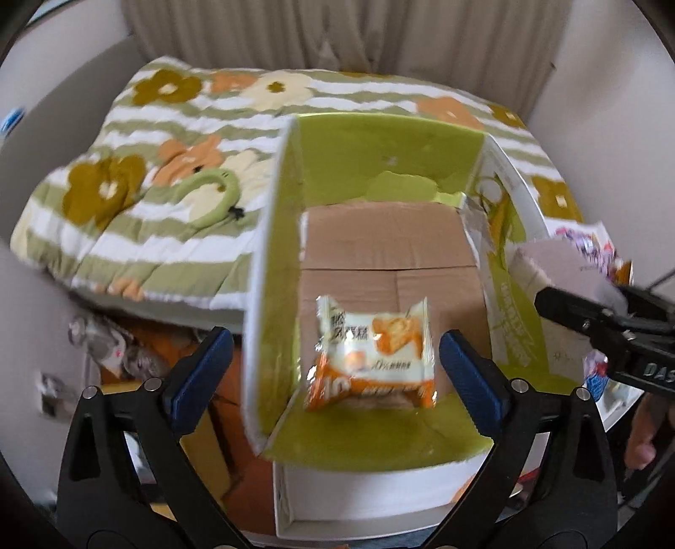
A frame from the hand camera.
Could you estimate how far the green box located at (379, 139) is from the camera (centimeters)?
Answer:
The green box located at (379, 139) sits about 28.3 centimeters away.
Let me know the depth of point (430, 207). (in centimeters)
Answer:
Somewhere near 35.4 centimeters.
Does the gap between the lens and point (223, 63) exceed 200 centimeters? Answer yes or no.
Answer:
no
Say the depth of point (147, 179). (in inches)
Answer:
Close to 22.3 inches.
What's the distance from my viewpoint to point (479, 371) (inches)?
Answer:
About 3.0 inches from the camera.
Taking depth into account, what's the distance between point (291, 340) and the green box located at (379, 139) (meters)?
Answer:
Roughly 0.241 meters.
